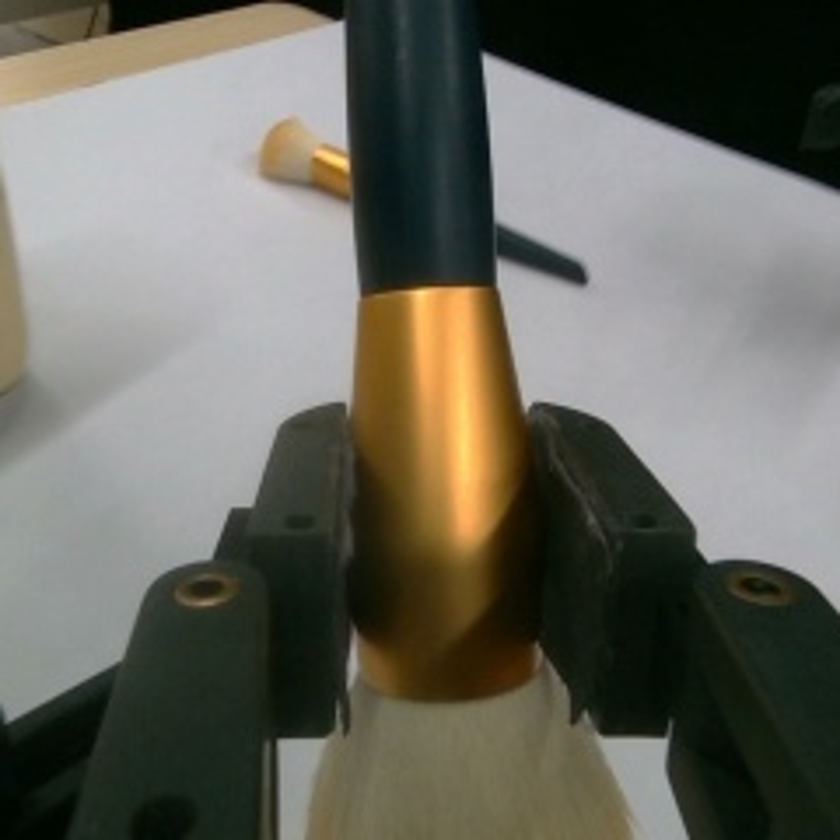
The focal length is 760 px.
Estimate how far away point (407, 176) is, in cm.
7.6
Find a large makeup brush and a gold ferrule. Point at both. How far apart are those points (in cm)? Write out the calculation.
Large makeup brush: pixel (463, 761), depth ≈ 7.5 cm
Gold ferrule: pixel (442, 575), depth ≈ 7.6 cm
Offset across the image ≈ 1.9 cm
Depth offset = 7.6 − 7.5 = 0.1 cm
Total distance = √(offset across the image² + depth offset²) = √(1.9² + 0.1²) = 1.9 cm
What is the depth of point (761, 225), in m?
0.44
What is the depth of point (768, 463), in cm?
29.1
